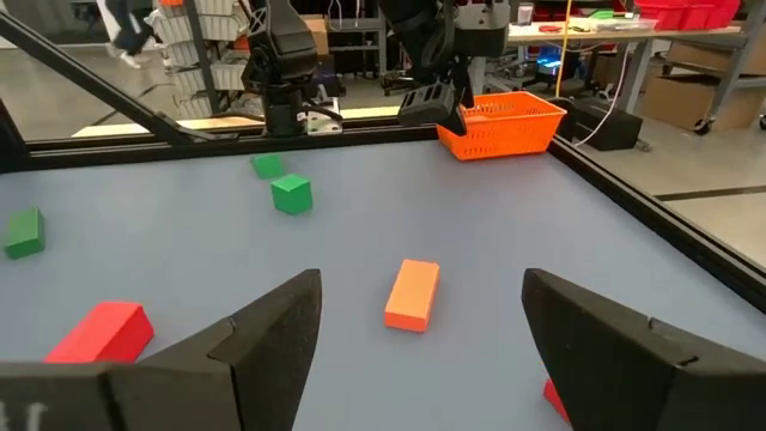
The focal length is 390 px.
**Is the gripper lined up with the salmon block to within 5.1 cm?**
No

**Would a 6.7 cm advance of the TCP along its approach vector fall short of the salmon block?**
Yes

